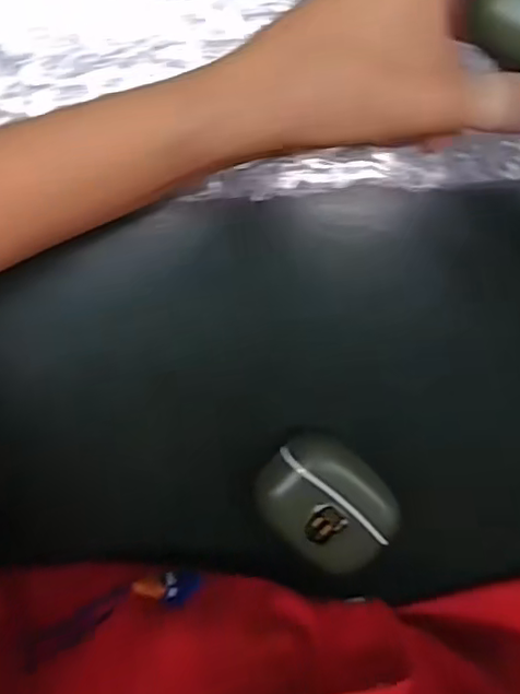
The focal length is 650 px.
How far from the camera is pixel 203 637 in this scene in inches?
9.48

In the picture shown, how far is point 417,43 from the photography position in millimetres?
168

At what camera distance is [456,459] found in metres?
0.514

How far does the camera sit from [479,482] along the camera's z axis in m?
0.504

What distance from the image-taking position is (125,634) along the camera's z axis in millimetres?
238

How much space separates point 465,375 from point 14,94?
385 millimetres

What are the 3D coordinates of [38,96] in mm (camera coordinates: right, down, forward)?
(-88, -99, 248)

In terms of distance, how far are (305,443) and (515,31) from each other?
17.8 cm

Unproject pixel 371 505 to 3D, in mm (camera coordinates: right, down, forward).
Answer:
(47, 65, 279)

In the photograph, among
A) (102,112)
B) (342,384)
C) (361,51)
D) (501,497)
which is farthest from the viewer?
(342,384)

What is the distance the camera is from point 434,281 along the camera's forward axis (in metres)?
0.508

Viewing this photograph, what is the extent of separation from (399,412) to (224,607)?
30.9 cm

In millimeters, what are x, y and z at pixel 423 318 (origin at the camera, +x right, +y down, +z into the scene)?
(130, -23, 519)

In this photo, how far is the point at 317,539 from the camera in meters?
0.282

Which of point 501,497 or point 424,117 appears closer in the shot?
point 424,117

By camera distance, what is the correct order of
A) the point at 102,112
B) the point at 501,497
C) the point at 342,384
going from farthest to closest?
the point at 342,384 > the point at 501,497 > the point at 102,112

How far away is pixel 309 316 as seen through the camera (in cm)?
54.5

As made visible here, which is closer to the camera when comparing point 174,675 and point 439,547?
point 174,675

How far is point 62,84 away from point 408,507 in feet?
1.369

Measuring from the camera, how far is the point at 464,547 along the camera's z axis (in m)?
0.508

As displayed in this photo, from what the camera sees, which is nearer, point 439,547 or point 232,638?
point 232,638

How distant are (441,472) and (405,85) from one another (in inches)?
15.88

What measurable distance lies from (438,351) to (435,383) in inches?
0.99
